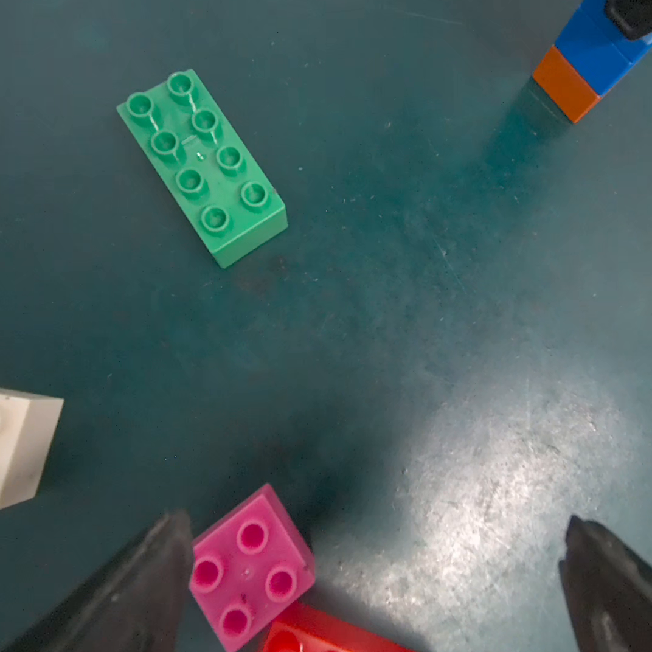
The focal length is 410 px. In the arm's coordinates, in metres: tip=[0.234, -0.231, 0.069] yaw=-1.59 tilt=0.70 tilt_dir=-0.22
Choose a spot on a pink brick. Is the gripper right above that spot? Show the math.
Pink brick: at (252, 554)
Where the gripper would land: (354, 496)
Error right in the picture ≈ -0.033 m
Error up in the picture ≈ -0.011 m
Picture right, in the arm's axes = (cos(yaw), sin(yaw)) = (cos(-1.59), sin(-1.59)) = (-0.019, -1.000)
Picture up, in the arm's axes = (-sin(yaw), cos(yaw)) = (1.000, -0.019)
Move = error right · picture right + error up · picture up = -0.033 · (-0.019, -1.000) + (-0.011) · (1.000, -0.019) = (-0.010, 0.033) m
Goal = tip + move = (0.234, -0.231) + (-0.010, 0.033) = (0.224, -0.198) m
Distance to move = √((-0.010)² + 0.033²) = 0.034 m
Lined up (within 0.02 m)? 0.034 ≥ 0.02, so no
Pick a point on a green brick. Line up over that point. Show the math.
Green brick: at (220, 187)
Where the gripper would land: (354, 496)
Error right in the picture ≈ -0.051 m
Error up in the picture ≈ 0.104 m
Picture right, in the arm's axes = (cos(yaw), sin(yaw)) = (cos(-1.59), sin(-1.59)) = (-0.019, -1.000)
Picture up, in the arm's axes = (-sin(yaw), cos(yaw)) = (1.000, -0.019)
Move = error right · picture right + error up · picture up = -0.051 · (-0.019, -1.000) + 0.104 · (1.000, -0.019) = (0.105, 0.049) m
Goal = tip + move = (0.234, -0.231) + (0.105, 0.049) = (0.339, -0.182) m
Distance to move = √(0.105² + 0.049²) = 0.116 m
Lined up already (within 0.02 m)? 0.116 ≥ 0.02, so no
